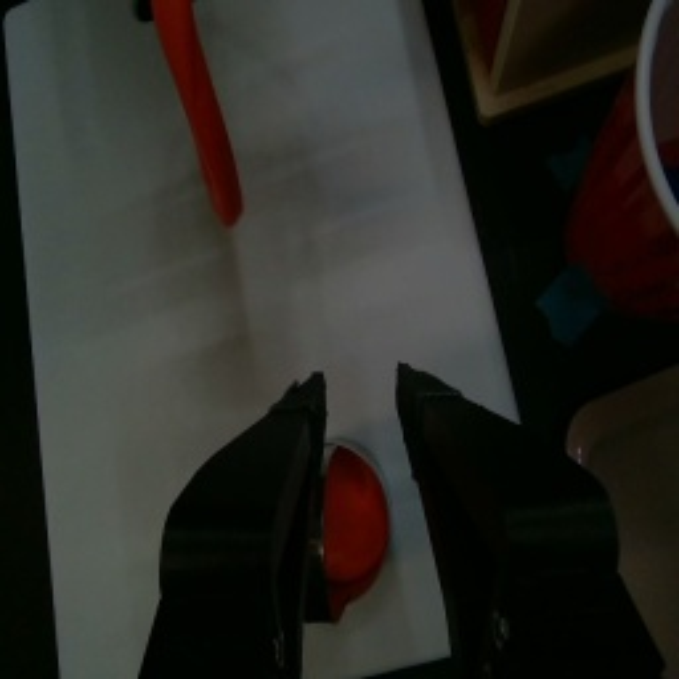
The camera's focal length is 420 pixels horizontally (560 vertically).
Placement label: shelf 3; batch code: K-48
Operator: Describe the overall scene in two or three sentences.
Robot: A dimly lit view looks down on a pale, flat board lying on a dark surface, with two black gripper fingers reaching in from the bottom. A rounded red item with a pale rim sits between the fingers, and a long red-orange handle extends in from the top. Several containers are partly visible along the right side.
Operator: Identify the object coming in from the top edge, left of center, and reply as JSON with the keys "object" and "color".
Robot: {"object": "long handle", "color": "red-orange"}
Operator: Please compute the straight-line distance between the point at pixel (354,521) and the spot at pixel (149,343).
Robot: Around 14.4cm
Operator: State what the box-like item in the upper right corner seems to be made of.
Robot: It seems to be made of light-colored wood.
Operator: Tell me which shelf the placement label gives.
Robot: Shelf 3
